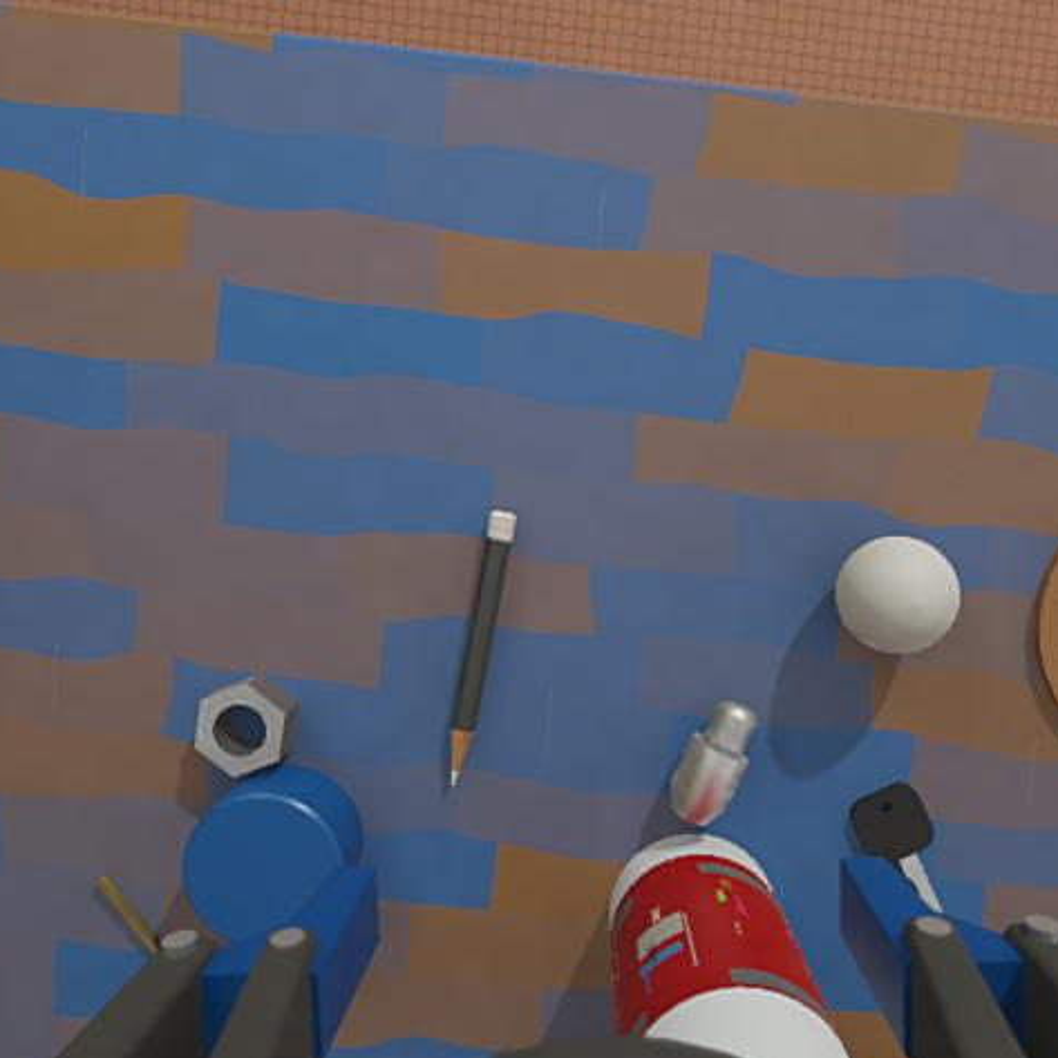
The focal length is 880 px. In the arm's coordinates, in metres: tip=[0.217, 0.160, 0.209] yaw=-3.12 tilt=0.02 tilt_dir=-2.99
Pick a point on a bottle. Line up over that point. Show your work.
Bottle: at (714, 960)
Spot straight below the gripper: (594, 697)
Gap right in the image ≈ 0.026 m
Gap up in the image ≈ -0.047 m
Image right, in the arm's axes = (cos(yaw), sin(yaw)) = (cos(-3.12), sin(-3.12)) = (-1.000, -0.022)
Image up, in the arm's axes = (-sin(yaw), cos(yaw)) = (0.022, -1.000)
Move = gap right · image right + gap up · image up = 0.026 · (-1.000, -0.022) + (-0.047) · (0.022, -1.000) = (-0.027, 0.046) m
New position = tip + move = (0.217, 0.160) + (-0.027, 0.046) = (0.190, 0.206) m
Length of the move = √((-0.027)² + 0.046²) = 0.053 m
Lined up before moving (within 0.02 m)? 0.053 ≥ 0.02, so no
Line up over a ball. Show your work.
Ball: at (898, 596)
Spot straight below the gripper: (594, 697)
Gap right in the image ≈ 0.085 m
Gap up in the image ≈ 0.035 m
Image right, in the arm's axes = (cos(yaw), sin(yaw)) = (cos(-3.12), sin(-3.12)) = (-1.000, -0.022)
Image up, in the arm's axes = (-sin(yaw), cos(yaw)) = (0.022, -1.000)
Move = gap right · image right + gap up · image up = 0.085 · (-1.000, -0.022) + 0.035 · (0.022, -1.000) = (-0.084, -0.037) m
New position = tip + move = (0.217, 0.160) + (-0.084, -0.037) = (0.133, 0.123) m
Length of the move = √((-0.084)² + (-0.037)²) = 0.092 m
Lined up before moving (within 0.02 m)? 0.092 ≥ 0.02, so no
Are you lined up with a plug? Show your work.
Plug: at (712, 766)
Spot straight below the gripper: (594, 697)
Gap right in the image ≈ 0.035 m
Gap up in the image ≈ -0.017 m
Image right, in the arm's axes = (cos(yaw), sin(yaw)) = (cos(-3.12), sin(-3.12)) = (-1.000, -0.022)
Image up, in the arm's axes = (-sin(yaw), cos(yaw)) = (0.022, -1.000)
Move = gap right · image right + gap up · image up = 0.035 · (-1.000, -0.022) + (-0.017) · (0.022, -1.000) = (-0.035, 0.016) m
New position = tip + move = (0.217, 0.160) + (-0.035, 0.016) = (0.182, 0.176) m
Length of the move = √((-0.035)² + 0.016²) = 0.038 m
Lined up (within 0.02 m)? 0.038 ≥ 0.02, so no
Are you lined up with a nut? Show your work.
Nut: at (229, 741)
Spot straight below the gripper: (594, 697)
Gap right in the image ≈ -0.114 m
Gap up in the image ≈ -0.009 m
Image right, in the arm's axes = (cos(yaw), sin(yaw)) = (cos(-3.12), sin(-3.12)) = (-1.000, -0.022)
Image up, in the arm's axes = (-sin(yaw), cos(yaw)) = (0.022, -1.000)
Move = gap right · image right + gap up · image up = -0.114 · (-1.000, -0.022) + (-0.009) · (0.022, -1.000) = (0.114, 0.012) m
New position = tip + move = (0.217, 0.160) + (0.114, 0.012) = (0.331, 0.172) m
Length of the move = √(0.114² + 0.012²) = 0.115 m
Lined up (within 0.02 m)? 0.115 ≥ 0.02, so no
